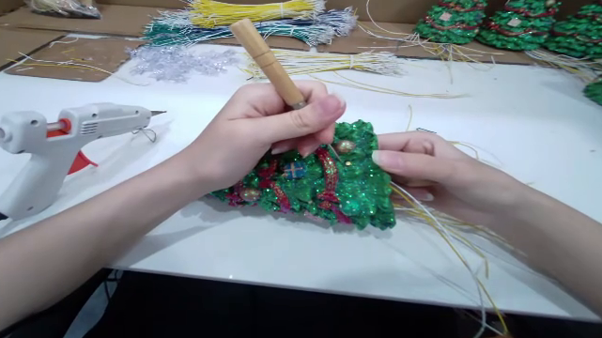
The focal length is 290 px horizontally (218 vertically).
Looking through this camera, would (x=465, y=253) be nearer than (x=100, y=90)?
Yes

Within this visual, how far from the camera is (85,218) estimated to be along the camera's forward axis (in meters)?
0.170

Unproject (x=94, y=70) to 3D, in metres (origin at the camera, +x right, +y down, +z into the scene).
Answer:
(-0.284, -0.174, 0.347)

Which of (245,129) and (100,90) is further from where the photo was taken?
(100,90)

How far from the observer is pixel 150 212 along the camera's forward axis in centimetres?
17.9

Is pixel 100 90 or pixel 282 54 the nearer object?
pixel 100 90

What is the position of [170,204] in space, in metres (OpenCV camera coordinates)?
(-0.078, 0.027, 0.180)

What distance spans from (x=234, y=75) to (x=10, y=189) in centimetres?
28.4

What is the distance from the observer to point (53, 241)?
170 mm

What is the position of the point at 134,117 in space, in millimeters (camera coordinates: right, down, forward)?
(-150, -59, 244)

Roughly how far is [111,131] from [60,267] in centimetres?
12.8

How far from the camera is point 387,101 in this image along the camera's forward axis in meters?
0.373

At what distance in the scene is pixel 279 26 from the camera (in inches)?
17.33

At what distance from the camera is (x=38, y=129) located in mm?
179

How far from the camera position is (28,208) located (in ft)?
0.734

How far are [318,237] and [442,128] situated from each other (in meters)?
0.215

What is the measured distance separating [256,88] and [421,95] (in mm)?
303

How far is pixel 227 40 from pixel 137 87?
0.205 m

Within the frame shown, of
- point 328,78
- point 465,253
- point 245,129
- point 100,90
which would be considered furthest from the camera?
point 328,78

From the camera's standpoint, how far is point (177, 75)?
36.2 cm

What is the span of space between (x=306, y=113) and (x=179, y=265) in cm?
17.0

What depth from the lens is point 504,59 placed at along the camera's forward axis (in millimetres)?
461

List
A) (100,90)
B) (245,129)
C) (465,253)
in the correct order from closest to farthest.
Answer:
(245,129), (465,253), (100,90)
